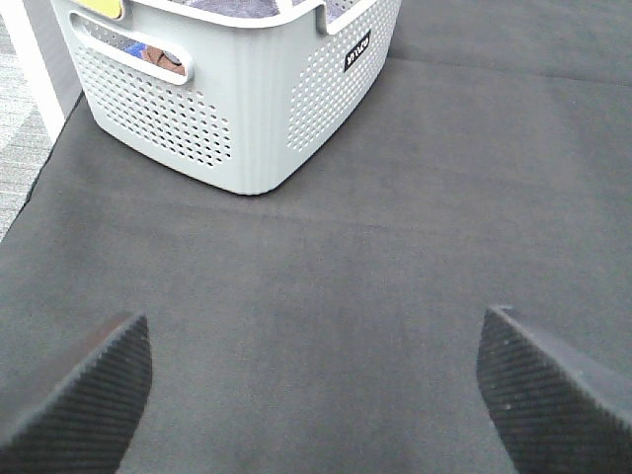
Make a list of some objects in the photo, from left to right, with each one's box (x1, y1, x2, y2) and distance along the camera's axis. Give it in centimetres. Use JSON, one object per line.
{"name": "gray cloth", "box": [0, 0, 632, 474], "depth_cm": 40.6}
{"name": "white plastic basket", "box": [51, 0, 400, 195], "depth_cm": 38.8}
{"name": "blue object", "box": [125, 42, 146, 58], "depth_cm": 40.4}
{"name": "brown object", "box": [141, 45, 185, 75], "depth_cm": 39.1}

